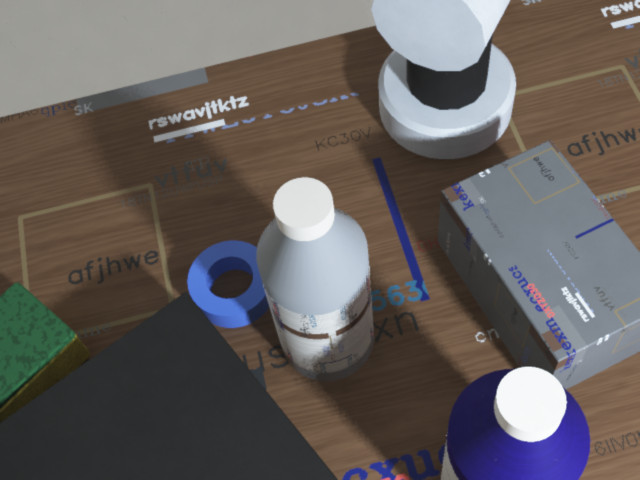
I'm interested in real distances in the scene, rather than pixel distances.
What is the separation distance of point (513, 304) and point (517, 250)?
33 mm

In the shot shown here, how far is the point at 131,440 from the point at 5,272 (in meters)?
0.192

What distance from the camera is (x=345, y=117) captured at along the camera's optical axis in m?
0.683

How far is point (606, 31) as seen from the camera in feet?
2.311

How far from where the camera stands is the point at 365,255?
0.486 meters

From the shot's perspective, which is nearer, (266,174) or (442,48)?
(442,48)

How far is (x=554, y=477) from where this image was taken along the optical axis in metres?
0.413

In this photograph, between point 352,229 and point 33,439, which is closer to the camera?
point 352,229

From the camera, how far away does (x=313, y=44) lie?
2.370ft

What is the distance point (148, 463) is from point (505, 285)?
23.2cm

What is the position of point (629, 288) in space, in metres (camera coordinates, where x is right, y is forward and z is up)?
(0.180, 0.520, -0.028)

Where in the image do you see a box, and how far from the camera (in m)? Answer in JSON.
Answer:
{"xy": [545, 264], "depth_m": 0.532}

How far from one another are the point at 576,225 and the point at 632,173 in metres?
0.122

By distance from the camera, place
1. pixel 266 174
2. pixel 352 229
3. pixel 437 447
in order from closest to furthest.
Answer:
pixel 352 229 < pixel 437 447 < pixel 266 174

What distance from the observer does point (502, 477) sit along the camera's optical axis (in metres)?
0.414

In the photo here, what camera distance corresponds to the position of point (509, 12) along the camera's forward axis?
0.722m

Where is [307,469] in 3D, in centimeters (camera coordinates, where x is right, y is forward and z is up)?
(-0.7, 50.1, -12.9)

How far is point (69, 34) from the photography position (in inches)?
78.15
